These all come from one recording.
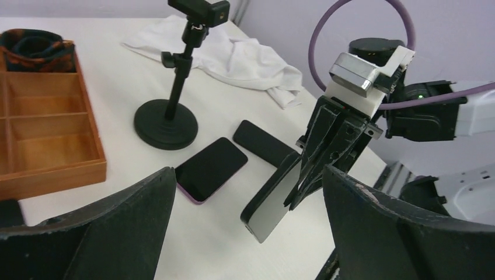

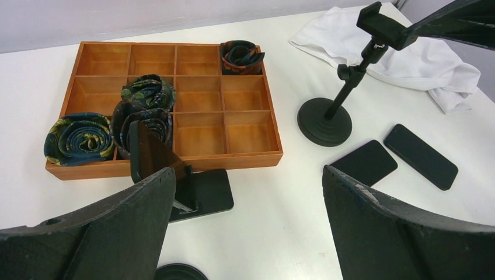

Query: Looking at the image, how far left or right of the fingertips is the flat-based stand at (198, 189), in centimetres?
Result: Looks like 8.1 cm left.
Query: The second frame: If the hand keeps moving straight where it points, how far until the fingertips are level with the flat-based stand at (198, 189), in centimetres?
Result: Something like 11.5 cm.
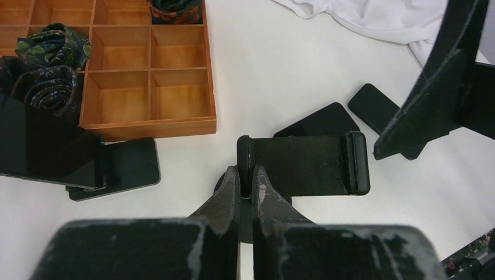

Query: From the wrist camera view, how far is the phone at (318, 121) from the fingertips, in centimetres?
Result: Something like 29.5 cm.
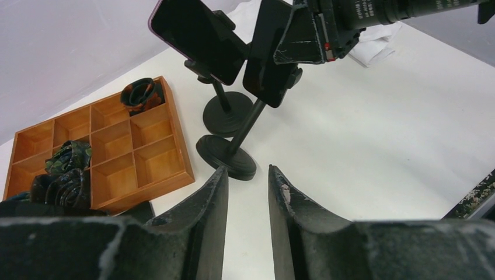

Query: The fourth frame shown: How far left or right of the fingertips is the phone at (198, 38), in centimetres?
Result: Roughly 6.6 cm left for the phone at (198, 38).
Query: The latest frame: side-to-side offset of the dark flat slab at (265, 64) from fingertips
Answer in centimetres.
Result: Best guess: 2.3 cm right.
